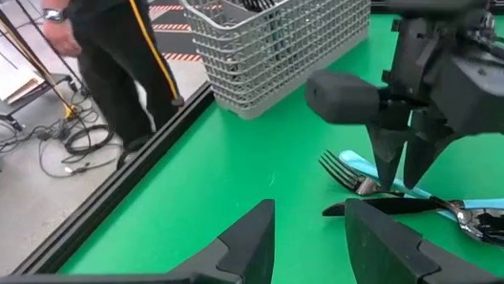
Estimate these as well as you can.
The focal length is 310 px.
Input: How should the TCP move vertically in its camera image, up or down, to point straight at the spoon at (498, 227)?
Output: Down
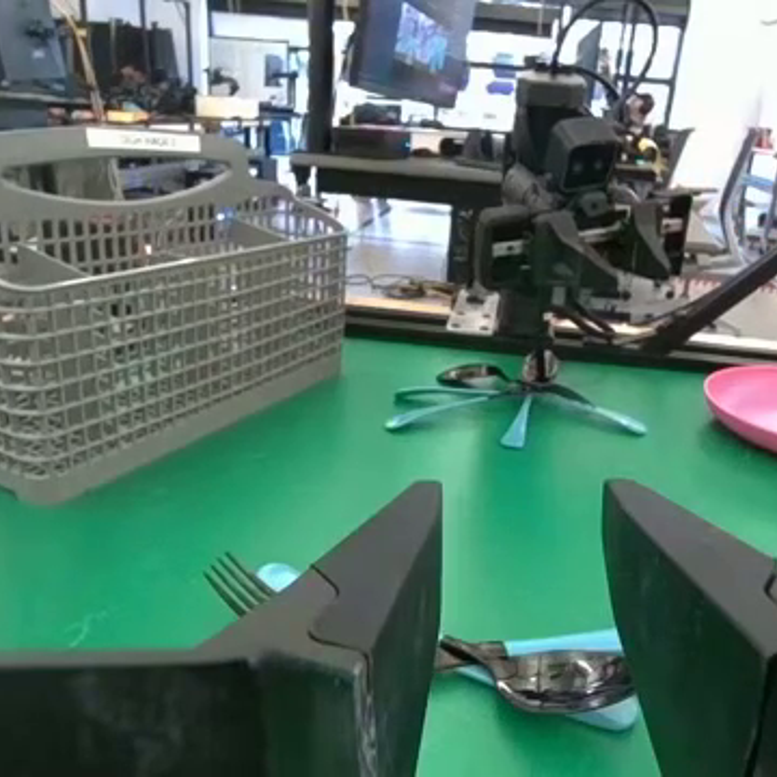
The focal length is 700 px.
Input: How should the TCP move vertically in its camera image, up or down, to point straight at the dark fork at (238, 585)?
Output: Down
